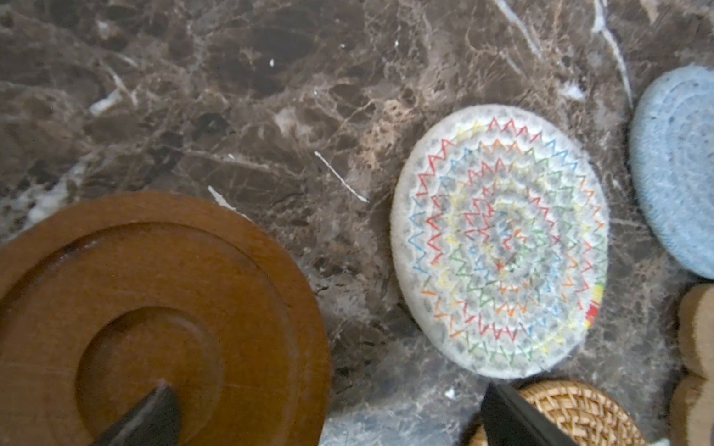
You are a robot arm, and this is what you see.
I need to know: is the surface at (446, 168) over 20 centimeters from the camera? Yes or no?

No.

